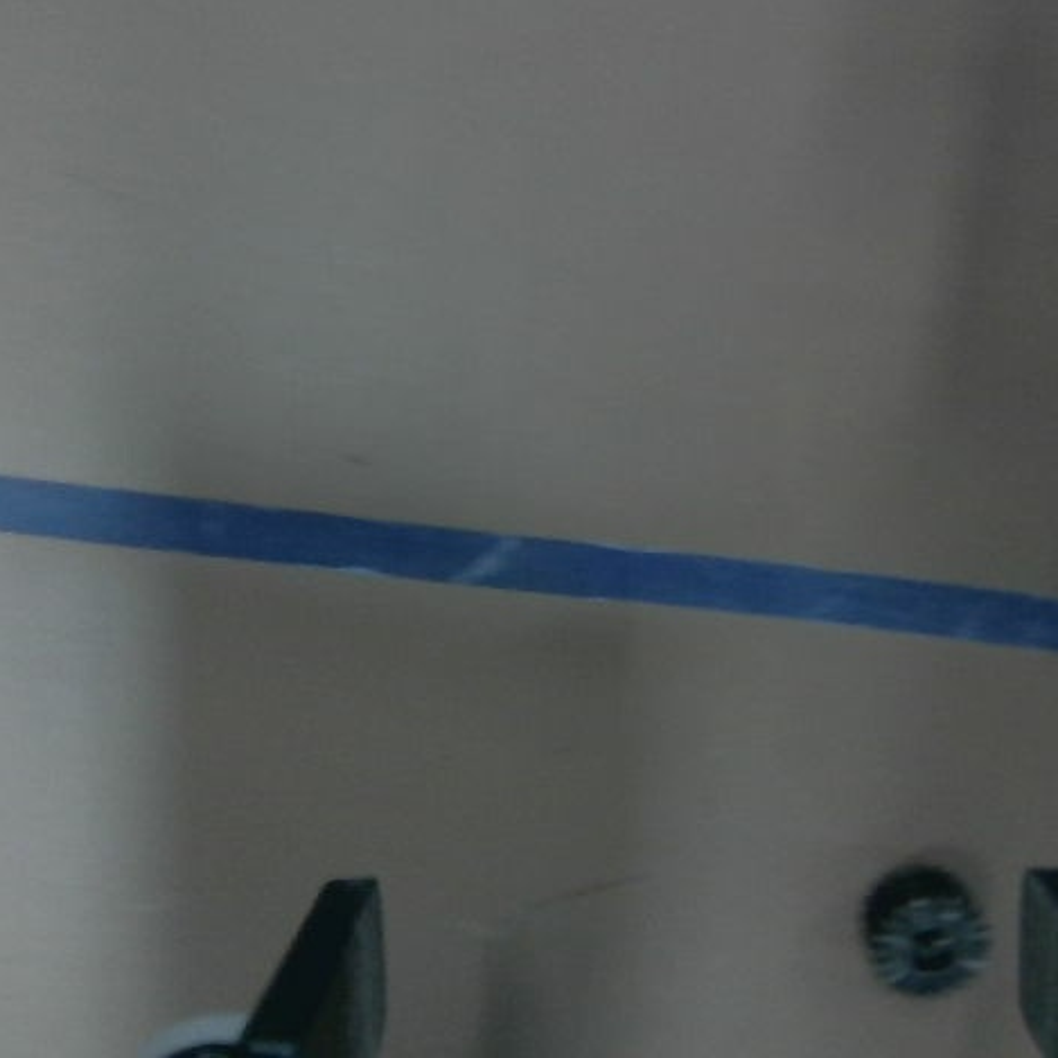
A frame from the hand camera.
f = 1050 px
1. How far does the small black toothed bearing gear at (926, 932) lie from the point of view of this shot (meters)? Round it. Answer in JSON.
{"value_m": 0.20}
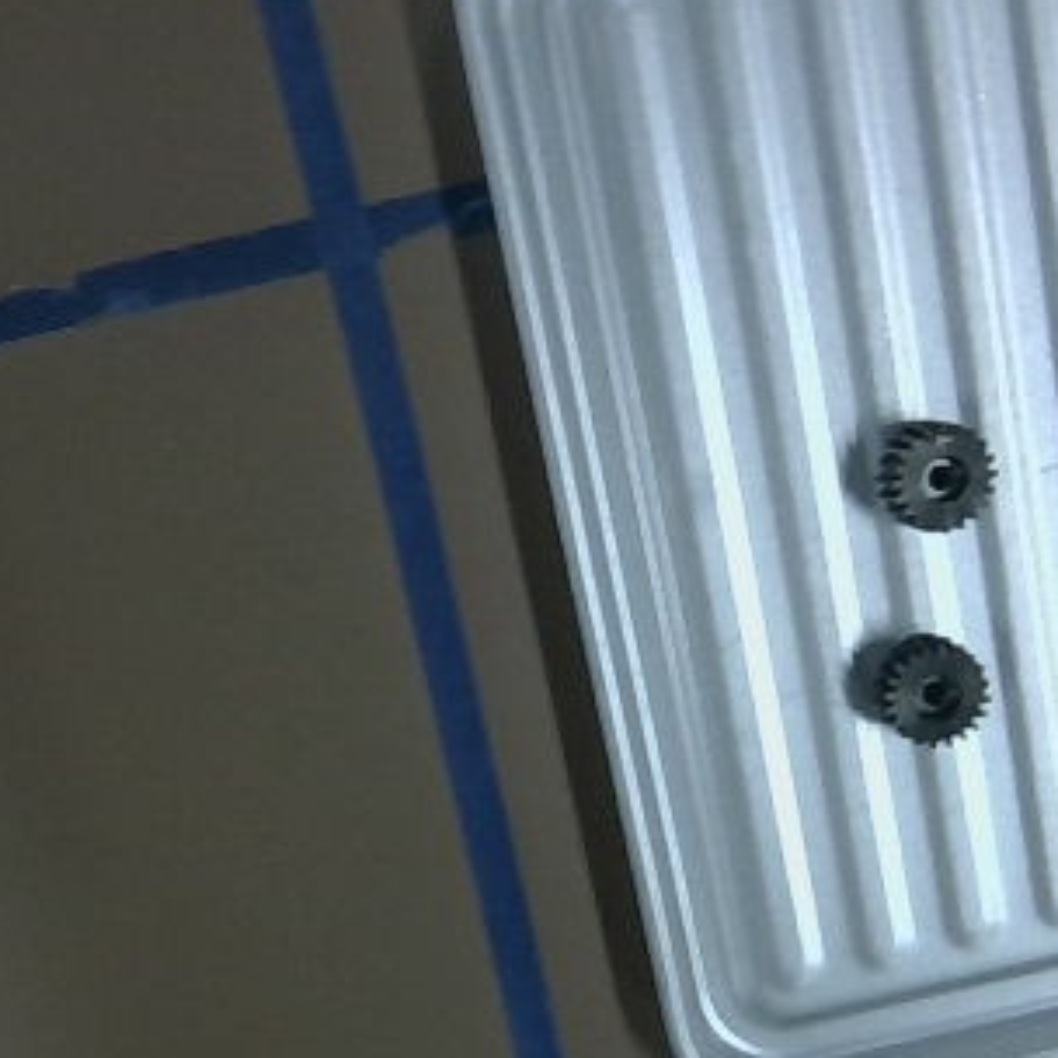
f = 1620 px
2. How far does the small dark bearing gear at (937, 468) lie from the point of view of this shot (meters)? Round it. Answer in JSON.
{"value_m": 0.32}
